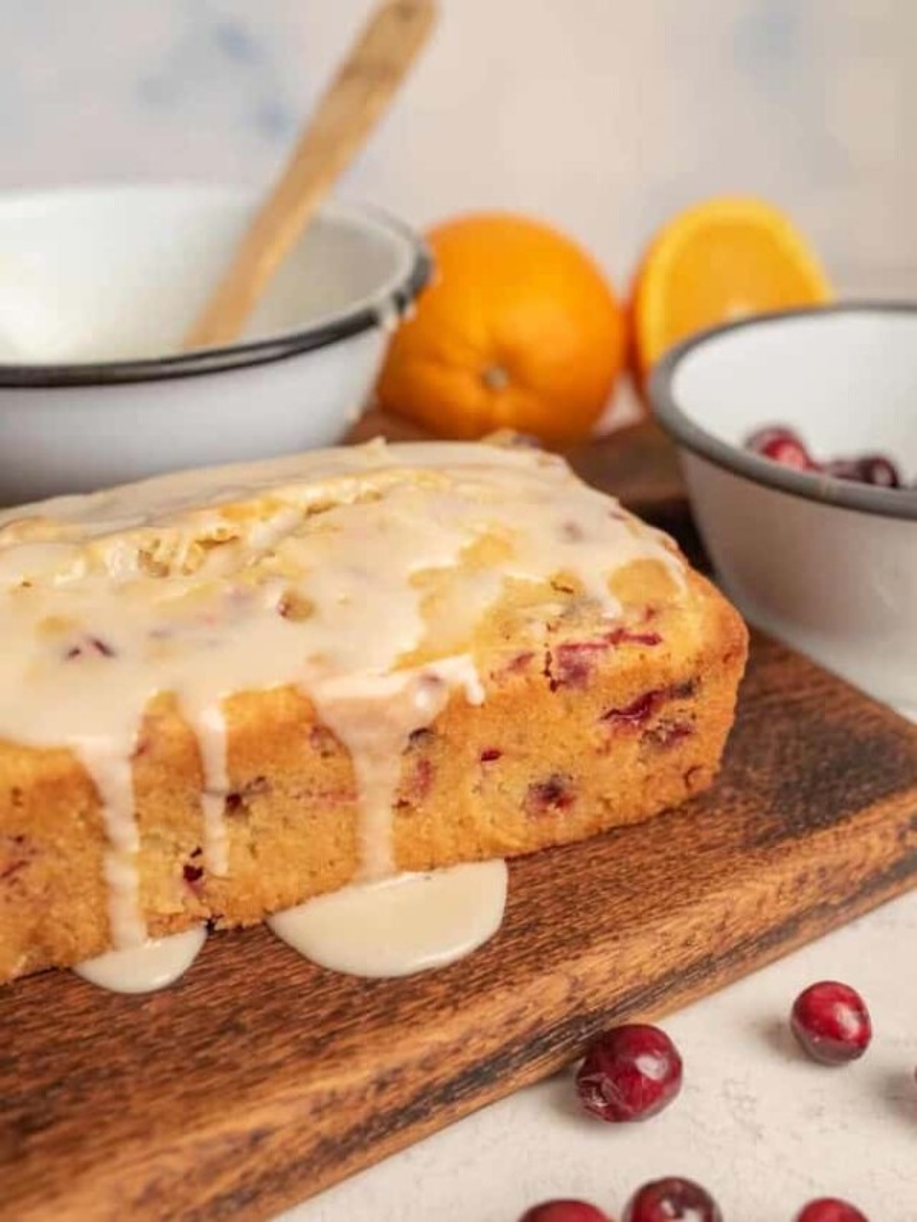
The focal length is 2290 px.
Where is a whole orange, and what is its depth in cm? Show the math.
Position in the image: (506, 335)
Opposite edges: (390, 411), (598, 271)
Span in pixels = sqrt((598 - 390)**2 + (411 - 271)**2) = 251 px
True span ~ 6.9 cm
Depth = focal length * true span / span in pixels = 2290 * 6.9 / 251 = 63.0 cm
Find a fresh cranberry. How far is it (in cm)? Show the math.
Position in the image: (630, 1074)
Opposite edges: (581, 1102), (674, 1047)
Span in pixels = sqrt((674 - 581)**2 + (1102 - 1047)**2) = 108 px
True span ~ 2.0 cm
Depth = focal length * true span / span in pixels = 2290 * 2.0 / 108 = 42.4 cm
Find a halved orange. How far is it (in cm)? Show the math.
Position in the image: (719, 274)
Opposite edges: (631, 312), (801, 235)
Span in pixels = sqrt((801 - 631)**2 + (312 - 235)**2) = 187 px
True span ~ 5.6 cm
Depth = focal length * true span / span in pixels = 2290 * 5.6 / 187 = 68.6 cm
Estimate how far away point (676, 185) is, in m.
0.765
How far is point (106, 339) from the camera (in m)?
0.600
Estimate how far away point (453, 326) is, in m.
0.625
